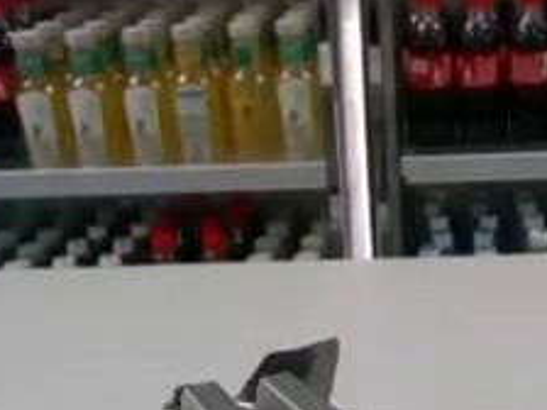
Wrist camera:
What is the distance between the camera and pixel (421, 32), in cm? Leave out the unit.
=> 109.4
Can you estimate how far pixel (152, 18) is from pixel (421, 69), in cm? Leave out the unit.
=> 41.1
Give the depth of pixel (489, 6) relative to the camera. [cm] Leave out the unit.
=> 109.0
